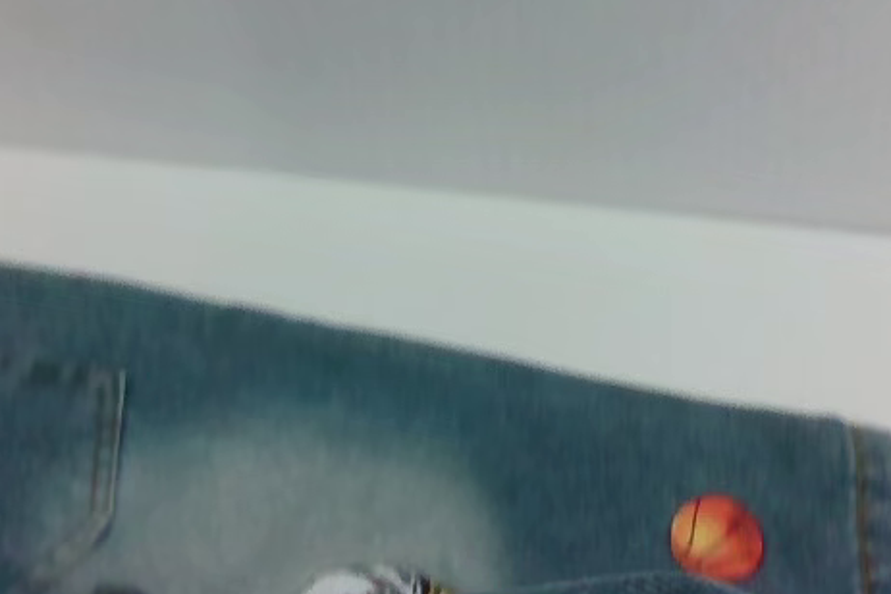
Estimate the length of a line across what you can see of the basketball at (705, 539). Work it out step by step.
Physical span ≈ 2.7 cm
Edges: (672, 539), (762, 539)
Span in the image = 762 - 672 = 90 px
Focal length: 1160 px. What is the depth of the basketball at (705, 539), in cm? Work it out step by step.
Distance from the camera = focal length × physical span / span in the image = 1160 × 2.7 / 90 = 34.8 cm
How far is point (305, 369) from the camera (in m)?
0.414
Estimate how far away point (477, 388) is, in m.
0.403
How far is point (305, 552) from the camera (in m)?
0.364
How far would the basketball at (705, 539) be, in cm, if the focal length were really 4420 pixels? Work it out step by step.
Distance from the camera = focal length × physical span / span in the image = 4420 × 2.7 / 90 = 132.6 cm
